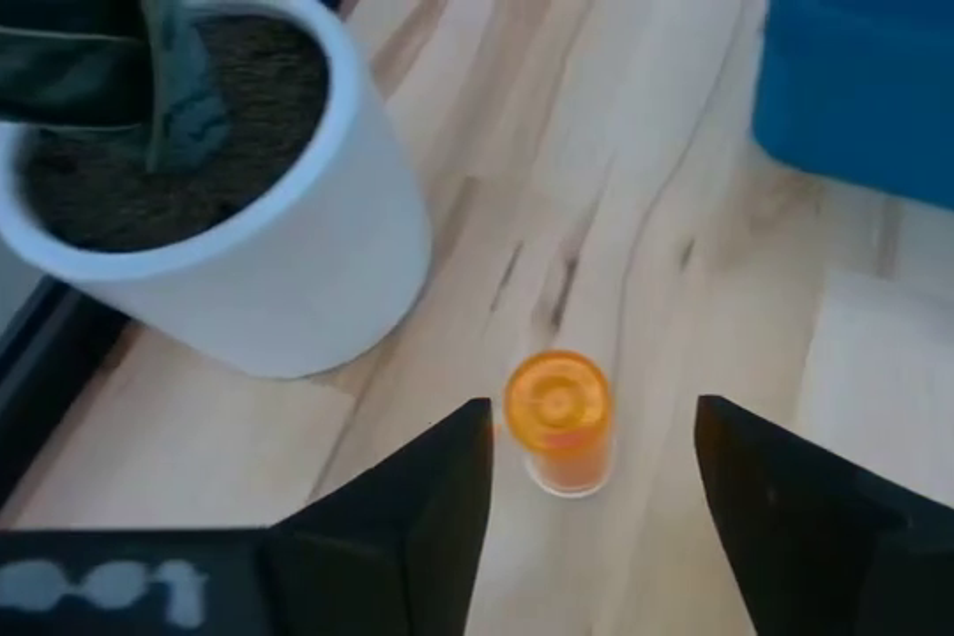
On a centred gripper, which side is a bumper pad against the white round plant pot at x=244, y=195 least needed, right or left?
right
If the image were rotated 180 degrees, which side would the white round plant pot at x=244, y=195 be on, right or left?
right
